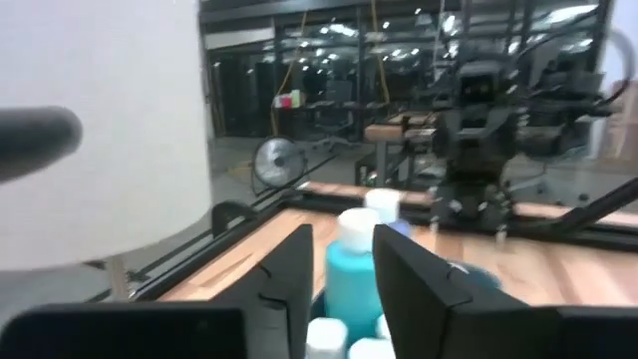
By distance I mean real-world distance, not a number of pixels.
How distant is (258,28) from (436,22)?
2.094 m

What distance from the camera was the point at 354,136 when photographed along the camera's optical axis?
145.70 inches

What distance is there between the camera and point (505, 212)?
0.568 meters

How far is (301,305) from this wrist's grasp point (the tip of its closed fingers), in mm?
40

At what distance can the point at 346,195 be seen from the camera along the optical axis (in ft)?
2.417

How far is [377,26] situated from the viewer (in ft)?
11.139

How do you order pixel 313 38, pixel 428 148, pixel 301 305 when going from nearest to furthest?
1. pixel 301 305
2. pixel 428 148
3. pixel 313 38

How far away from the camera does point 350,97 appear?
3691 mm

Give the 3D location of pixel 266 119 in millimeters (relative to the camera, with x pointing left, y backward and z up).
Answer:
(707, -4213, 827)

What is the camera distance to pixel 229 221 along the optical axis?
62.5 cm

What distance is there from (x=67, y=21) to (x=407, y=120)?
377 millimetres

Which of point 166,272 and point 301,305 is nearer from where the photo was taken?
point 301,305

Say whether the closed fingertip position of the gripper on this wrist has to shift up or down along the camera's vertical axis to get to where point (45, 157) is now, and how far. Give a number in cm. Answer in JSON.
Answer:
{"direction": "up", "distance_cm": 3.1}

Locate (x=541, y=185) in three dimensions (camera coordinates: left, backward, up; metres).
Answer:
(-2.036, -2.950, -0.031)

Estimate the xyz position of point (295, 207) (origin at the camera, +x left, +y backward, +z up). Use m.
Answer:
(0.056, -0.712, -0.055)

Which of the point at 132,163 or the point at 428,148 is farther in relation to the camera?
the point at 428,148

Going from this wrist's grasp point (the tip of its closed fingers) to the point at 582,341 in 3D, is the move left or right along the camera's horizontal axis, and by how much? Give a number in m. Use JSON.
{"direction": "right", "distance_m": 0.020}

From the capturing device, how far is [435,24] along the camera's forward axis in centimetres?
319.1

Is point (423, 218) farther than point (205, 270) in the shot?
Yes

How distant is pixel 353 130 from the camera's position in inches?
146.22

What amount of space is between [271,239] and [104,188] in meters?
0.412

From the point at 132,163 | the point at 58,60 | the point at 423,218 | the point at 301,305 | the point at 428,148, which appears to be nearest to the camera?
the point at 301,305

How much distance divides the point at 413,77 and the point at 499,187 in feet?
10.107

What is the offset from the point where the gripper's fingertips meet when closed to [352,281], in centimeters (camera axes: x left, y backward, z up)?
(-1.2, -11.3, -4.9)

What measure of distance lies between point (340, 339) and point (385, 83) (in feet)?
11.597

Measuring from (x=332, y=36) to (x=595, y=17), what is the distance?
245.3 centimetres

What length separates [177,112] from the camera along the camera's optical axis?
0.650 feet
